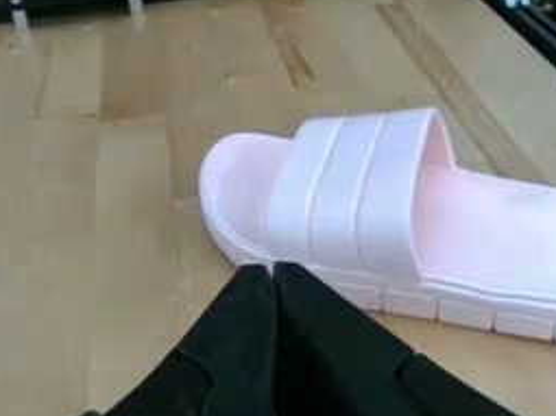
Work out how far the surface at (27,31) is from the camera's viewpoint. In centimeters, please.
Approximately 63.8 cm

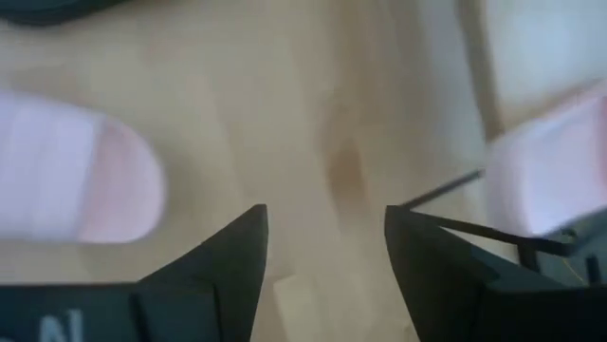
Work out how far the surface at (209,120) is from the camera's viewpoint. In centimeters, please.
Approximately 29.0 cm

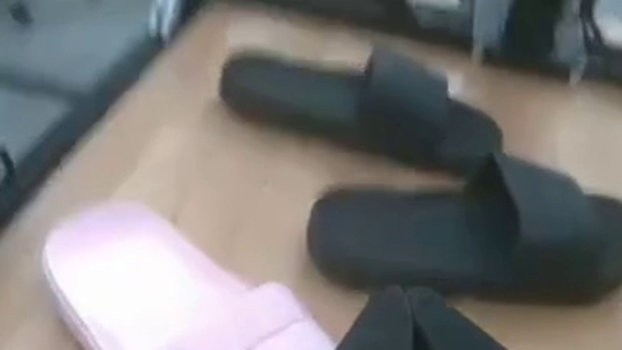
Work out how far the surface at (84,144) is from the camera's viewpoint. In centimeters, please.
Approximately 47.7 cm

